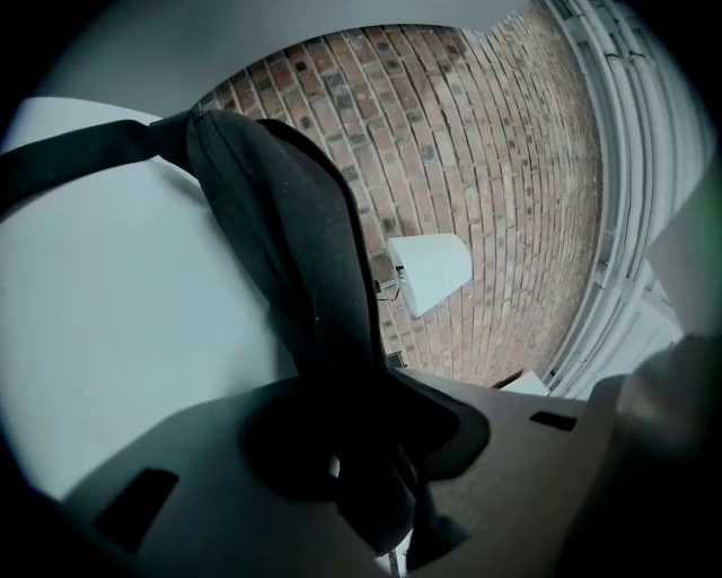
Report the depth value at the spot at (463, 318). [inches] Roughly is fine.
28
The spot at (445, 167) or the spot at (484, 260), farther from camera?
spot at (484, 260)
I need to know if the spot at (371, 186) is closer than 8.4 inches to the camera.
No.
